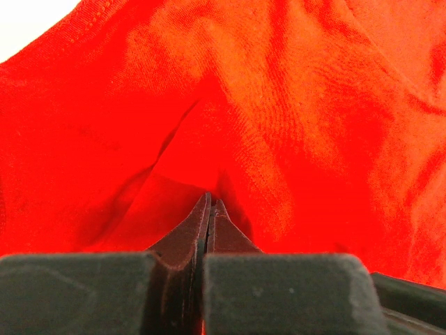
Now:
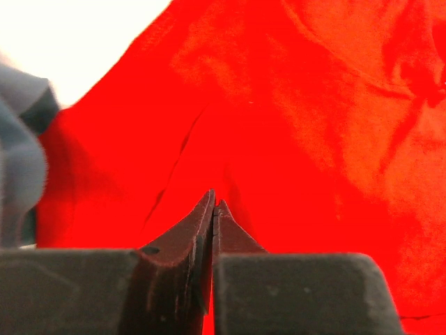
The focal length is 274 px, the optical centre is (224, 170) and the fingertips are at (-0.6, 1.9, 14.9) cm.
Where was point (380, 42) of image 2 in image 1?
[430, 41]
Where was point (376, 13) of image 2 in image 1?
[430, 3]
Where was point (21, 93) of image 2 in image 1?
out of view
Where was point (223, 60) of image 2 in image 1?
[230, 31]
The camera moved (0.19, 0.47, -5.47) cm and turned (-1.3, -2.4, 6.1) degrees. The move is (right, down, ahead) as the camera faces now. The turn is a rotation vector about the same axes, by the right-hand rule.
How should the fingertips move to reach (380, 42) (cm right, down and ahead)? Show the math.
Same point in image 1: (430, 41)
Lens distortion: small
With the camera's turn undone = (430, 41) rotated by (1.3, 2.4, -6.1) degrees = (435, 6)
Shift in x = 435 - 380 = 55 px
Pixels from centre = 435 - 224 = 211 px
Depth = (focal length × move right - pixels from centre × move ahead) / shift = (274 × 0.19 - 211 × (-5.47)) / 55 = (52.06 - (-1154.17)) / 55 = 1206.23 / 55 = 21.9 cm
Right of the camera ≈ 12.7 cm
Down from the camera ≈ -10.4 cm
From the fingertips = (right, down, depth) - fingertips = (12.7, -10.4, 21.9) - (-0.6, 1.9, 14.9) = (13.3, -12.3, 7.0) cm
Would closing now pinch that exact spot? no
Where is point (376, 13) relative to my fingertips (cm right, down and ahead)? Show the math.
Same point in image 1: (430, 3)
Lens distortion: small
With the camera's turn undone = (430, 3) rotated by (1.3, 2.4, -6.1) degrees = (431, -34)
Shift in x = 431 - 376 = 55 px
Pixels from centre = 431 - 224 = 207 px
Depth = (focal length × move right - pixels from centre × move ahead) / shift = (274 × 0.19 - 207 × (-5.47)) / 55 = (52.06 - (-1132.29)) / 55 = 1184.35 / 55 = 21.5 cm
Right of the camera ≈ 12.1 cm
Down from the camera ≈ -12.5 cm
From the fingertips = (right, down, depth) - fingertips = (12.1, -12.5, 21.5) - (-0.6, 1.9, 14.9) = (12.7, -14.4, 6.6) cm
Would closing now pinch that exact spot? no
